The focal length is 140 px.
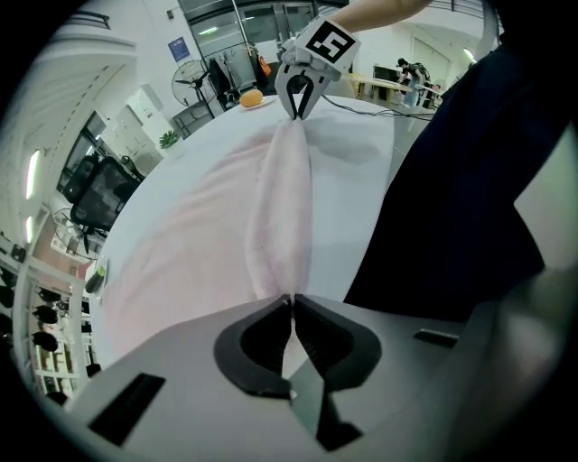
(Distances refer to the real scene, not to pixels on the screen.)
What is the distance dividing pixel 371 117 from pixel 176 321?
530 millimetres

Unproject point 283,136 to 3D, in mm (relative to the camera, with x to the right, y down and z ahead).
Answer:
(-12, -168, 217)

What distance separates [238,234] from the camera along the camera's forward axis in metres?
0.156

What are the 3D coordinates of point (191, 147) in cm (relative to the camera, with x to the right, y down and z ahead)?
(-30.9, -26.1, 33.6)

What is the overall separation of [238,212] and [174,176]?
0.271m

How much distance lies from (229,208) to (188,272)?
101mm

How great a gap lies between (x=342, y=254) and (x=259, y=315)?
9.3cm

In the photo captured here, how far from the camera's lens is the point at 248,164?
0.715 ft

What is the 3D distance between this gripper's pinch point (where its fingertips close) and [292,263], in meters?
0.031

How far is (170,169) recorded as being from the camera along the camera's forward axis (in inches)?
12.00

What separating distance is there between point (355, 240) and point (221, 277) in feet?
0.484

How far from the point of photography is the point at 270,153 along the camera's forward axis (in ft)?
0.652

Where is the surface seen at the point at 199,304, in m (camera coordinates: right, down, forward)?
(-0.102, 0.084, 0.125)

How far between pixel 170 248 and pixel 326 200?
0.235m

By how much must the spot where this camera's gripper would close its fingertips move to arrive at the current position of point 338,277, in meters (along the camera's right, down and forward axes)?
(0.037, -0.009, 0.008)

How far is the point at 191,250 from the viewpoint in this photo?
15.8 centimetres

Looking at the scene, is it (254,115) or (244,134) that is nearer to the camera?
(244,134)

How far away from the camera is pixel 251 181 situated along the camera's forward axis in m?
0.194

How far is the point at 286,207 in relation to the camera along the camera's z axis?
156mm

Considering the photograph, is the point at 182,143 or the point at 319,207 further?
the point at 182,143

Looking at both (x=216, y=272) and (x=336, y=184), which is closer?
(x=216, y=272)

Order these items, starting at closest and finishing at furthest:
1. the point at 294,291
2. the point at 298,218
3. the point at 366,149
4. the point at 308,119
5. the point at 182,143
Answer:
the point at 294,291, the point at 298,218, the point at 366,149, the point at 308,119, the point at 182,143

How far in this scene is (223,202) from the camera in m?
0.186

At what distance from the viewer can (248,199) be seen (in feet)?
0.578

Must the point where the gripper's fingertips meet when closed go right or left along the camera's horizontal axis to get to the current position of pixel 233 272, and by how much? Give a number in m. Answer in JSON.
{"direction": "left", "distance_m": 0.068}

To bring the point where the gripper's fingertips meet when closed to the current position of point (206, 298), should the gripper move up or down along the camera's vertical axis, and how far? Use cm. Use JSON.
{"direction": "down", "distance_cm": 2.2}

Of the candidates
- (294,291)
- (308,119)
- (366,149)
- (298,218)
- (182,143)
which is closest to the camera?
(294,291)
